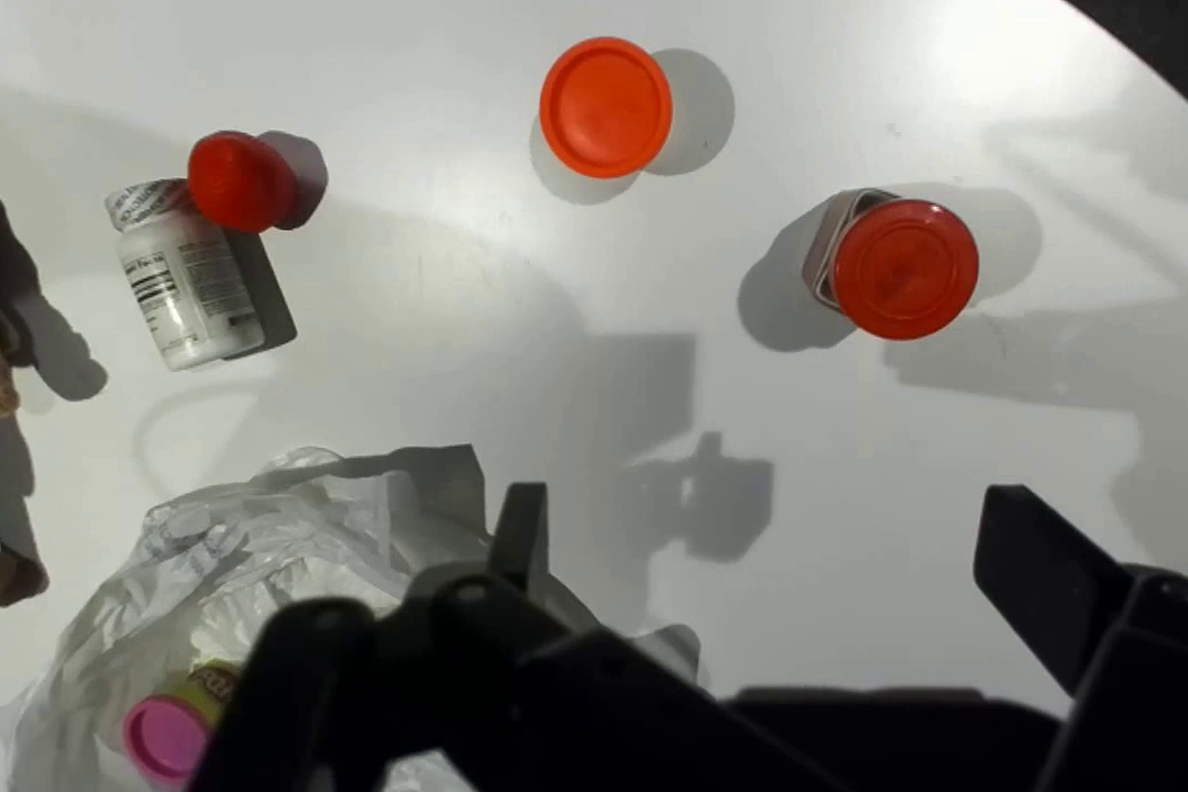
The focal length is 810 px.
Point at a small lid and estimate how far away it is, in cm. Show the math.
Location: (149, 199)
Opposite edges: (109, 213), (188, 190)
Span in the image = √((188 - 109)² + (213 - 190)²) = 82 px
Actual span ≈ 3.6 cm
Distance from the camera = focal length · actual span / span in the image = 810 · 3.6 / 82 = 35.6 cm
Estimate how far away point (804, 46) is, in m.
0.337
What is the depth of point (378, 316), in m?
0.400
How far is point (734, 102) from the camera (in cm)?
34.7
